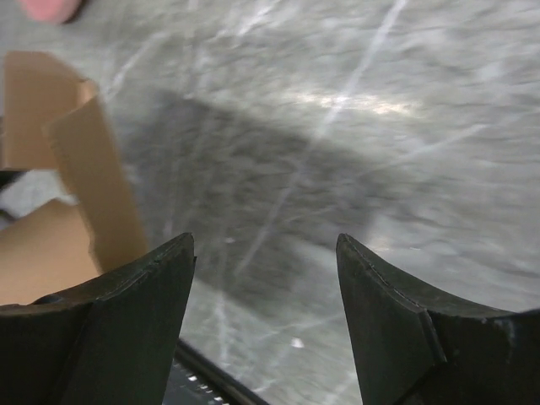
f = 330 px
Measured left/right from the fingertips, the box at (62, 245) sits 0.190 meters left.
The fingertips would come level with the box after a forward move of 0.078 meters.
